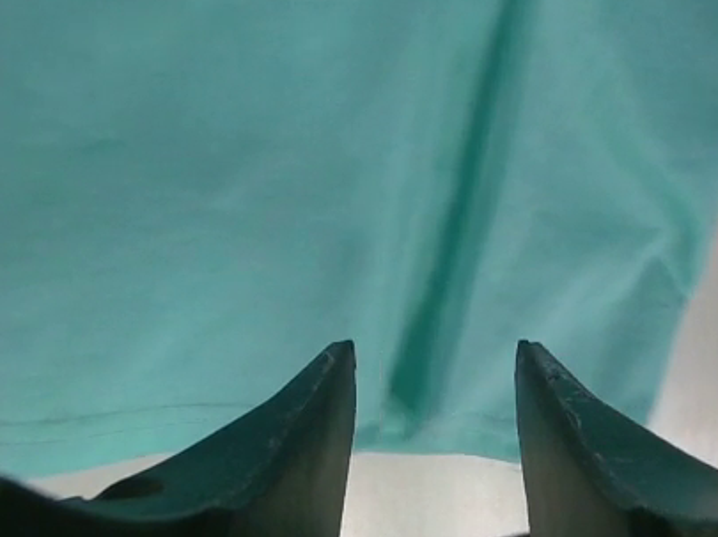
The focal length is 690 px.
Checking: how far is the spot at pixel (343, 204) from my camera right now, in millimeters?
Somewhere near 205 millimeters.

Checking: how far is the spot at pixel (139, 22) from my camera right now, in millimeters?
Somewhere near 179 millimeters.

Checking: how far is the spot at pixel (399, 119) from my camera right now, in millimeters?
Somewhere near 198 millimeters.

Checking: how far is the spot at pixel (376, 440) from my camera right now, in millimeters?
Somewhere near 238 millimeters.

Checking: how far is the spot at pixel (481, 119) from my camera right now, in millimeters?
Somewhere near 202 millimeters.

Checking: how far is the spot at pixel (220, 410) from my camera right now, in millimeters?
Somewhere near 224 millimeters.

